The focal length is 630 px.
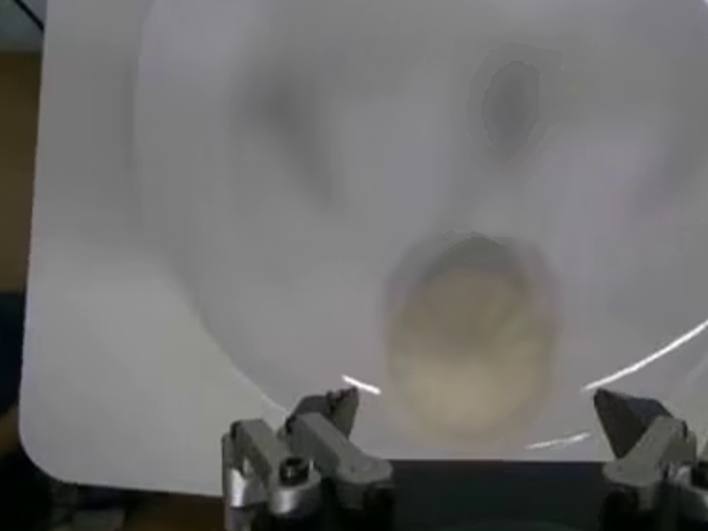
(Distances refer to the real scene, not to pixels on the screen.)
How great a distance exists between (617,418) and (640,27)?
0.668 ft

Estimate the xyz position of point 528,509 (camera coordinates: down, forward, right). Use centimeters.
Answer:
(5.6, 14.1, 4.0)

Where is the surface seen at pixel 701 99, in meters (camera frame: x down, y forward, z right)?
(-0.085, 0.296, 0.176)

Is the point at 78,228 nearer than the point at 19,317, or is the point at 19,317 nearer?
the point at 78,228

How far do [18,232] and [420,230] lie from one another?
1.016m

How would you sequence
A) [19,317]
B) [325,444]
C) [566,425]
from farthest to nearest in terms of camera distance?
[19,317]
[566,425]
[325,444]

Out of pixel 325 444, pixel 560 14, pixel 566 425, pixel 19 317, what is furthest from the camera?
pixel 19 317

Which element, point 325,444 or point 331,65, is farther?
point 331,65

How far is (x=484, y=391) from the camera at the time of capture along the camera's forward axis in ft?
1.059

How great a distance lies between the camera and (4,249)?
1.155 meters

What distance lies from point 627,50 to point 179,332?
27.0 centimetres

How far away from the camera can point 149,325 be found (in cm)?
34.0

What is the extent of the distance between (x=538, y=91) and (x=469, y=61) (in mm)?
38

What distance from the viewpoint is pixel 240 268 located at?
1.059 feet

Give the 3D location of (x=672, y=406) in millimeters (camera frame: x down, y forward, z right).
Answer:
(78, 323, 174)

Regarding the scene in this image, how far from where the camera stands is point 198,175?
31.5 centimetres

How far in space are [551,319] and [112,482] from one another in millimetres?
245

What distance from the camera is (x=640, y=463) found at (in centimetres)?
15.0

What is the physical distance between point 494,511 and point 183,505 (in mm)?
1195

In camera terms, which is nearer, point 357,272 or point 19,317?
point 357,272

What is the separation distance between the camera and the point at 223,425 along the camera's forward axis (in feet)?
1.128

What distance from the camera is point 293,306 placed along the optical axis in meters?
0.326

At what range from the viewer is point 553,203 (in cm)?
31.5
